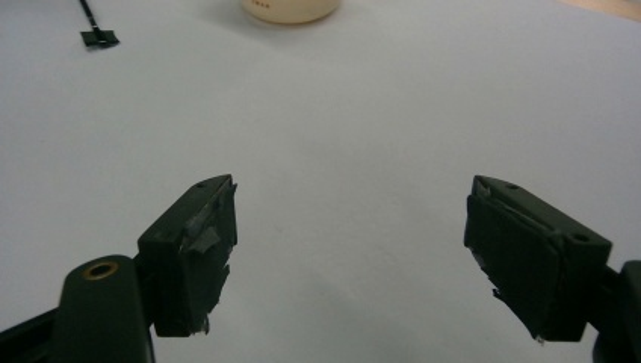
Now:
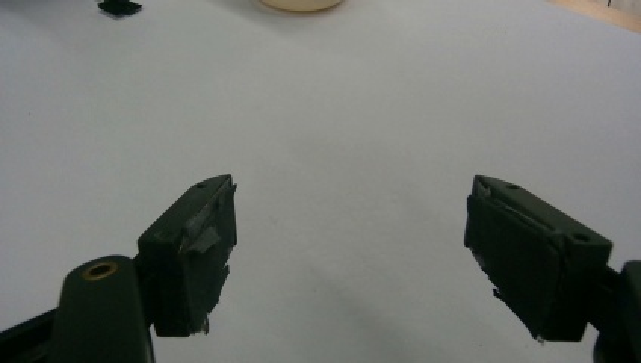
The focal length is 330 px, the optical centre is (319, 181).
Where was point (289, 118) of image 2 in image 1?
[288, 128]
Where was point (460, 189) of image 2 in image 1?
[460, 190]
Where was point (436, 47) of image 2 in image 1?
[430, 49]
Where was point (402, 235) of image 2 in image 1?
[404, 237]
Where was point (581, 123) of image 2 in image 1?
[580, 115]
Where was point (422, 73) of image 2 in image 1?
[417, 75]
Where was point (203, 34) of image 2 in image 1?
[202, 51]
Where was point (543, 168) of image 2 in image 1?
[543, 163]
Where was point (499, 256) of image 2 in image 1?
on the gripper
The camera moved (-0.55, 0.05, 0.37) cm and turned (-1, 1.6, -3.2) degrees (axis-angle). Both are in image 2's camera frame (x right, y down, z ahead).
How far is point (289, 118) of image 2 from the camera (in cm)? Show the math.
In image 1: (288, 128)
Lens distortion: small
Corrected for the turn = (288, 128) rotated by (1, -1.6, 3.2) degrees = (282, 120)
Disparity in x = 282 − 289 = -7 px, too small to triangulate
Depth ≈ 21.5 cm
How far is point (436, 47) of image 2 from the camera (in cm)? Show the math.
In image 1: (430, 49)
Lens distortion: small
Corrected for the turn = (430, 49) rotated by (1, -1.6, 3.2) degrees = (428, 50)
Disparity in x = 428 − 436 = -8 px, too small to triangulate
Depth ≈ 27.0 cm
